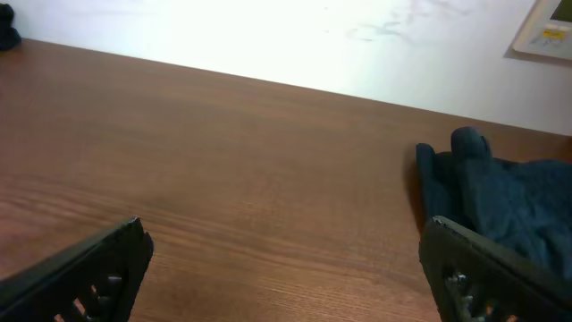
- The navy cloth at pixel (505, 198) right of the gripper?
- yes
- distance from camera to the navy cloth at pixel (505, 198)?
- 29.6 cm
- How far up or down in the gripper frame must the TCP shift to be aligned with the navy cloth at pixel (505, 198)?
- 8.8 cm down
